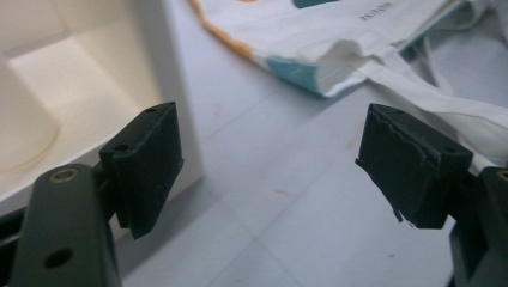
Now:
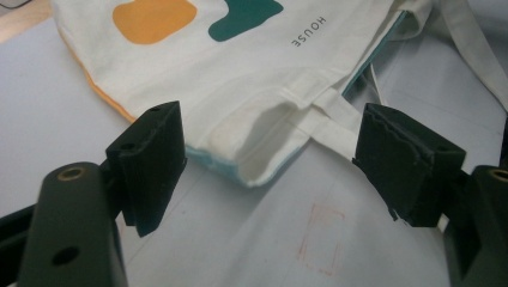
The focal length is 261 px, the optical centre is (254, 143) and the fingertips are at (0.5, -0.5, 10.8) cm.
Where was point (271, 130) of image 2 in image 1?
[337, 68]
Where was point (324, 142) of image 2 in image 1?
[378, 81]
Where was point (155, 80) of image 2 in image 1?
[249, 23]
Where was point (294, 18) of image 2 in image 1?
[364, 1]
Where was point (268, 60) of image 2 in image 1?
[339, 25]
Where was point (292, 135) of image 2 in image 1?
[353, 75]
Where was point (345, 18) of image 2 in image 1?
[409, 4]
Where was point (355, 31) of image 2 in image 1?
[416, 11]
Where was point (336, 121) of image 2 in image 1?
[390, 68]
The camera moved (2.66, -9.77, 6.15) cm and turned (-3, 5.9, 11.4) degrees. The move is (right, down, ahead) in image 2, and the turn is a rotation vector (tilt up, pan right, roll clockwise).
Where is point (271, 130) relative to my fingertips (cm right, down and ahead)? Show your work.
In image 1: (337, 68)
Lens distortion: small
Without the rotation = (337, 68) rotated by (3, -5.9, -11.4) degrees = (292, 43)
Shift in y = 43 - 130 = -87 px
Pixels from centre = 43 - 143 = -100 px
Depth = (focal length · move down - pixels from centre · move ahead) / shift = (261 · (-9.77) - (-100) · 6.15) / (-87) = (-2549.97 - (-615)) / (-87) = -1934.97 / (-87) = 22.2 cm
Right of the camera = (x - centre x) · depth / focal length = (271 - 254) · 22.2 / 261 = 1.4 cm
Down from the camera = (y - centre y) · depth / focal length = (130 - 143) · 22.2 / 261 = -1.1 cm
From the fingertips = (right, down, depth) - fingertips = (1.4, -1.1, 22.2) - (0.5, -0.5, 10.8) = (0.9, -0.6, 11.4) cm
Between the fingers? no
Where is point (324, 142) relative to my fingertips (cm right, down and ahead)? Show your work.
In image 1: (378, 81)
Lens distortion: small
Without the rotation = (378, 81) rotated by (3, -5.9, -11.4) degrees = (333, 49)
Shift in y = 49 - 142 = -93 px
Pixels from centre = 49 - 143 = -94 px
Depth = (focal length · move down - pixels from centre · move ahead) / shift = (261 · (-9.77) - (-94) · 6.15) / (-93) = (-2549.97 - (-578.1)) / (-93) = -1971.87 / (-93) = 21.2 cm
Right of the camera = (x - centre x) · depth / focal length = (324 - 254) · 21.2 / 261 = 5.7 cm
Down from the camera = (y - centre y) · depth / focal length = (142 - 143) · 21.2 / 261 = -0.1 cm
From the fingertips = (right, down, depth) - fingertips = (5.7, -0.1, 21.2) - (0.5, -0.5, 10.8) = (5.2, 0.4, 10.4) cm
Between the fingers? no
